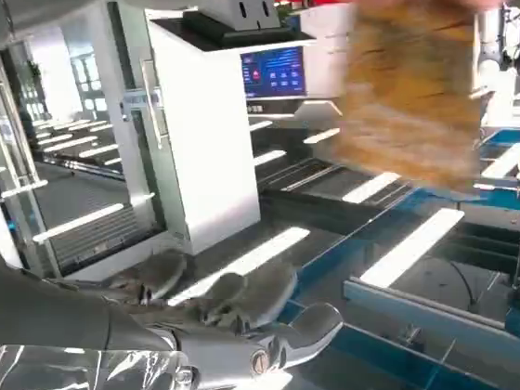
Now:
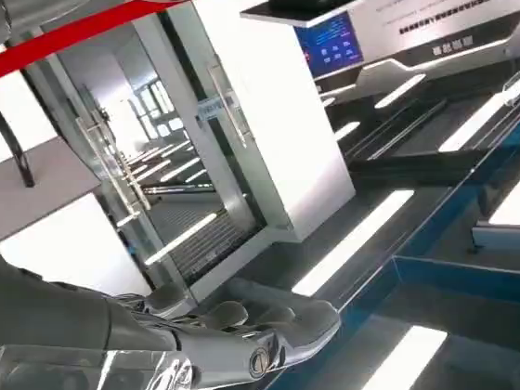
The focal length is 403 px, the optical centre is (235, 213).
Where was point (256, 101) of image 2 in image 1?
[182, 107]
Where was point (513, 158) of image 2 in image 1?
[401, 222]
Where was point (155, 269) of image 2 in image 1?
[34, 251]
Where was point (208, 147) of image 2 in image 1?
[126, 137]
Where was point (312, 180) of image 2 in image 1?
[220, 197]
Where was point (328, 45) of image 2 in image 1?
[277, 71]
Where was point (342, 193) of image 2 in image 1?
[247, 216]
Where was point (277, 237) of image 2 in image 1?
[173, 244]
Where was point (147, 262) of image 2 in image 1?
[27, 241]
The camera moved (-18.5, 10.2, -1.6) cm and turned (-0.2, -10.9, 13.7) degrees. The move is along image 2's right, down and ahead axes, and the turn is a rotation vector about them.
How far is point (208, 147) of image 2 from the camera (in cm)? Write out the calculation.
In image 1: (126, 137)
Lens distortion: small
Corrected for the turn = (126, 137) rotated by (0.2, 10.9, -13.7) degrees = (190, 156)
Disparity in x = 190 − 208 = -18 px
Pixels from centre = 190 − 235 = -45 px
Depth = (focal length × move right − pixels from centre × move ahead) / disparity = (403 × (-18.5) − (-45) × (-1.6)) / (-18) = (-7455.5 − 72) / (-18) = -7527.5 / (-18) = 418.2 cm
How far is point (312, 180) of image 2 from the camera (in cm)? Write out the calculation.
In image 1: (220, 197)
Lens distortion: small
Corrected for the turn = (220, 197) rotated by (0.2, 10.9, -13.7) degrees = (293, 190)
Disparity in x = 293 − 312 = -19 px
Pixels from centre = 293 − 235 = 58 px
Depth = (focal length × move right − pixels from centre × move ahead) / disparity = (403 × (-18.5) − 58 × (-1.6)) / (-19) = (-7455.5 − (-92.8)) / (-19) = -7362.7 / (-19) = 387.5 cm
